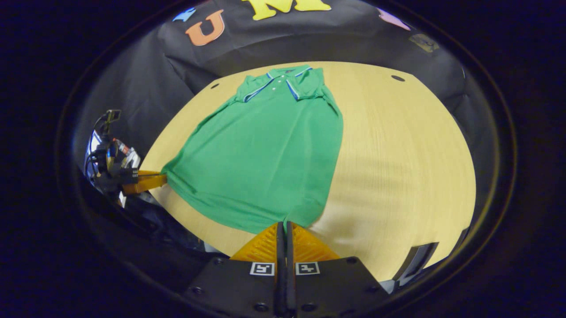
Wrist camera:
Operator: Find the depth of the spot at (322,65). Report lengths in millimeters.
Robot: I'd say 430mm.
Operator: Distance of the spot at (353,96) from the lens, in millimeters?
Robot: That's 273mm.
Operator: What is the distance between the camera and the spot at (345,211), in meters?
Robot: The spot at (345,211) sits about 0.157m away.
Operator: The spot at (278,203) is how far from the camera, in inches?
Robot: 7.3in from the camera.
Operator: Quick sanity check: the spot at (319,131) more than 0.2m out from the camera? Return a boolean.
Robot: True
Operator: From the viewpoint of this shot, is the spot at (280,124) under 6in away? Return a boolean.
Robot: False
